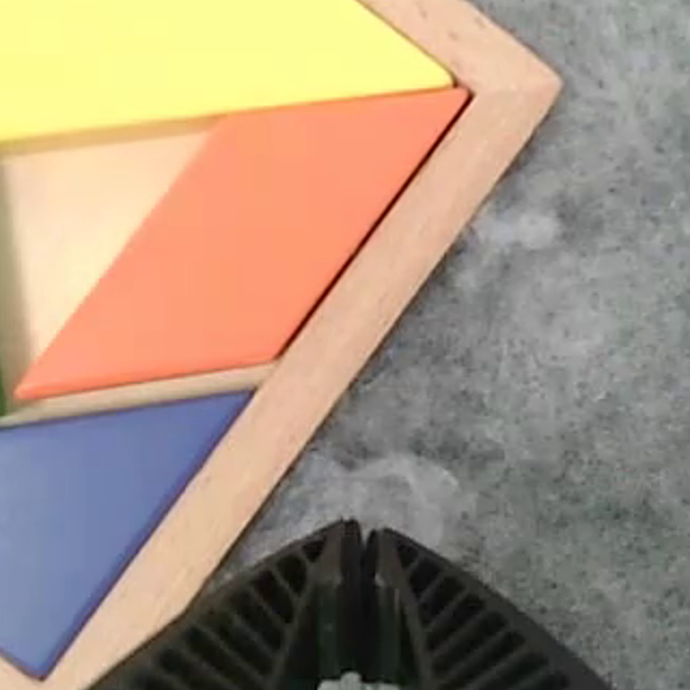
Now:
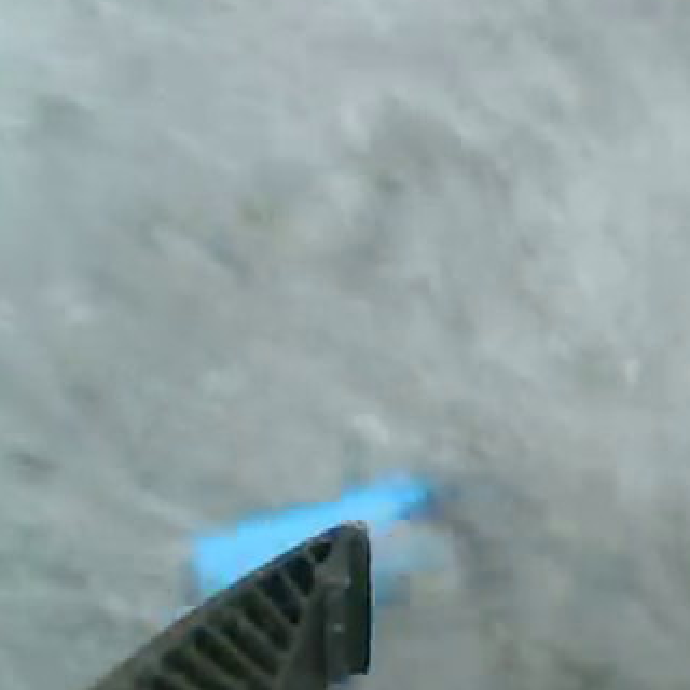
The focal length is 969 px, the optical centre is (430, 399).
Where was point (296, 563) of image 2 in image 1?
on the gripper
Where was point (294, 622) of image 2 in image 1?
on the gripper
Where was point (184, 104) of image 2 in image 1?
out of view
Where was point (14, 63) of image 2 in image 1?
out of view
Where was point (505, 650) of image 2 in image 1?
out of view
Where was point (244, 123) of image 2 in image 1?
out of view
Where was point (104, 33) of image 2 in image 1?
out of view
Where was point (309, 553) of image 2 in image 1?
on the gripper
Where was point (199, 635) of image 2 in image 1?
on the gripper
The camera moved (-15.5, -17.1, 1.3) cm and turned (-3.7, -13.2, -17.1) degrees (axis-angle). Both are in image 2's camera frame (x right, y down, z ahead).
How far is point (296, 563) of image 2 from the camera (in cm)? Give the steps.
Match in image 1: it moves with the camera, so can't triangulate
Estimated depth ≈ 12.0 cm
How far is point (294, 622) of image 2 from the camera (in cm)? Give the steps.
Match in image 1: it moves with the camera, so can't triangulate
Estimated depth ≈ 11.3 cm
